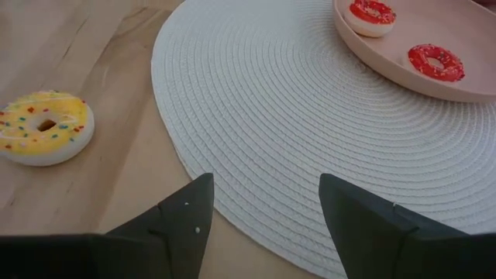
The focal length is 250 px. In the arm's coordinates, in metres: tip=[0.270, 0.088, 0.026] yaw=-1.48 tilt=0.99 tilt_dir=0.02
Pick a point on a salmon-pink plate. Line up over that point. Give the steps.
Salmon-pink plate: pixel (452, 24)
Spot straight below the gripper: (258, 215)
Offset right in the image ≈ 0.221 m
Offset up in the image ≈ 0.222 m
Image right, in the arm's axes = (cos(yaw), sin(yaw)) = (cos(-1.48), sin(-1.48)) = (0.091, -0.996)
Image up, in the arm's axes = (-sin(yaw), cos(yaw)) = (0.996, 0.091)
Move = offset right × image right + offset up × image up = 0.221 × (0.091, -0.996) + 0.222 × (0.996, 0.091) = (0.241, -0.200) m
Goal = tip + move = (0.270, 0.088) + (0.241, -0.200) = (0.511, -0.112) m
Distance to move = √(0.241² + (-0.200)²) = 0.313 m
Already lined up (within 0.02 m)? 0.313 ≥ 0.02, so no
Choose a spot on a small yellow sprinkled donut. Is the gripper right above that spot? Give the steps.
Small yellow sprinkled donut: pixel (47, 120)
Spot straight below the gripper: (258, 215)
Offset right in the image ≈ -0.124 m
Offset up in the image ≈ 0.045 m
Image right, in the arm's axes = (cos(yaw), sin(yaw)) = (cos(-1.48), sin(-1.48)) = (0.091, -0.996)
Image up, in the arm's axes = (-sin(yaw), cos(yaw)) = (0.996, 0.091)
Move = offset right × image right + offset up × image up = -0.124 × (0.091, -0.996) + 0.045 × (0.996, 0.091) = (0.034, 0.128) m
Goal = tip + move = (0.270, 0.088) + (0.034, 0.128) = (0.304, 0.216) m
Distance to move = √(0.034² + 0.128²) = 0.132 m
Lined up (within 0.02 m)? 0.132 ≥ 0.02, so no
